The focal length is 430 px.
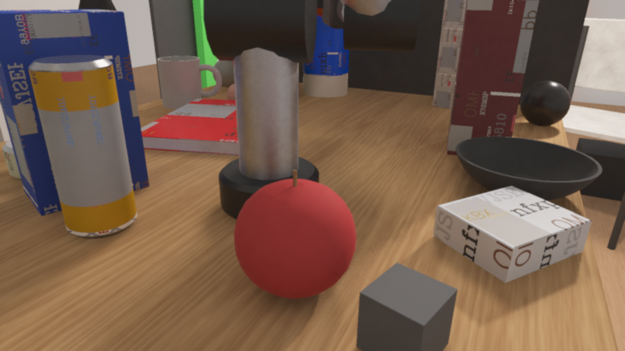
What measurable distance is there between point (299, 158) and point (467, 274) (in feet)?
0.60

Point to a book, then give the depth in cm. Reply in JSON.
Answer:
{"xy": [196, 129], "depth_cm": 55.6}

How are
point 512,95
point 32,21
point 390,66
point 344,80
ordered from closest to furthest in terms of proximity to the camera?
1. point 32,21
2. point 512,95
3. point 344,80
4. point 390,66

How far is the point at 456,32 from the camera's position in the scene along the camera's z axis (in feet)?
2.29

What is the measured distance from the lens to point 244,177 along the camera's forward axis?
14.27 inches

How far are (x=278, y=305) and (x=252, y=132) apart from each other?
0.467ft

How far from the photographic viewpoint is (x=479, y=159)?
1.529ft

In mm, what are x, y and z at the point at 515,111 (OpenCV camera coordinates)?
(229, -72, 485)

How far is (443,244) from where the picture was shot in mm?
335

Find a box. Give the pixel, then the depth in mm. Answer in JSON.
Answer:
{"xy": [510, 231], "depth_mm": 298}

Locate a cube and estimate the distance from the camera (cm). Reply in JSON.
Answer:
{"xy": [405, 312], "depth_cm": 20.8}

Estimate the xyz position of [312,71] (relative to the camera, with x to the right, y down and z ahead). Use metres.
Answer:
(0.001, -0.196, 0.807)

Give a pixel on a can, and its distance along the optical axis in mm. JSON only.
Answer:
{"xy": [85, 143], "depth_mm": 304}

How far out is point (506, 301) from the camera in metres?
0.27

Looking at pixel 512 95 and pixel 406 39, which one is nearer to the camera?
pixel 406 39

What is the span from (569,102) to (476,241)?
0.43m

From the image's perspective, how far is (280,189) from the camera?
0.26 metres

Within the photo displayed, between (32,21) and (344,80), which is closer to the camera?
(32,21)

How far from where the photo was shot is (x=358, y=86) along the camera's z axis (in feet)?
3.13

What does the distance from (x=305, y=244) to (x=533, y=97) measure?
525mm

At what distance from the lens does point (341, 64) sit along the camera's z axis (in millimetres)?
804
